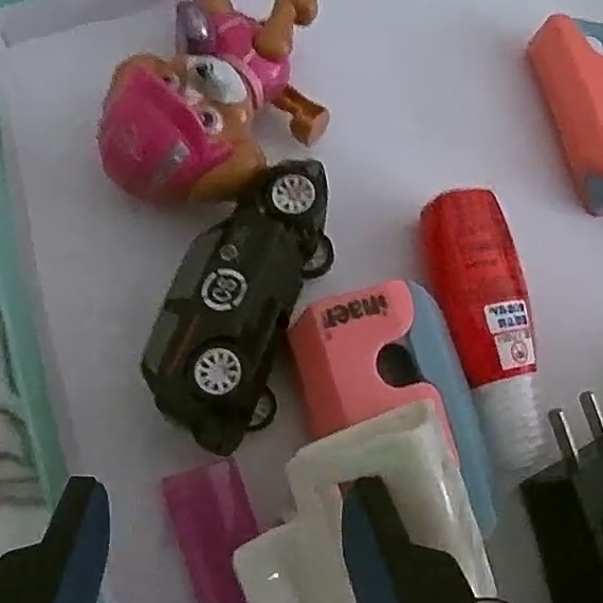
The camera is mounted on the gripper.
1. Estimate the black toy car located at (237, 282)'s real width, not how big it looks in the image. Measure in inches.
1.1
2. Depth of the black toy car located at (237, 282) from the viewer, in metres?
0.142
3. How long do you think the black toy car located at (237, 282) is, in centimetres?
6.7
